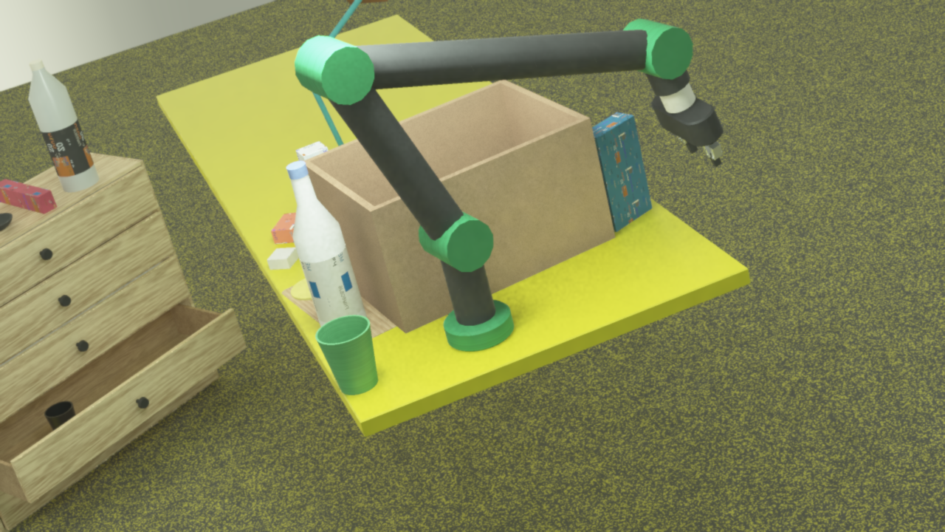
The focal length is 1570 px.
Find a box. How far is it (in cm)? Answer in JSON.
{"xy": [622, 168], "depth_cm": 262.6}
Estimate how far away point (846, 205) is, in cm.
406.6
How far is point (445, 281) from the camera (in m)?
2.504
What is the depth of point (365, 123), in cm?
220.3
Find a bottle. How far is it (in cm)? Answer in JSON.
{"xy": [322, 253], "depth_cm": 244.8}
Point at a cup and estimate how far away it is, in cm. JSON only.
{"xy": [349, 353], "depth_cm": 232.5}
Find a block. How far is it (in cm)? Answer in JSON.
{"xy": [283, 258], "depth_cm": 281.2}
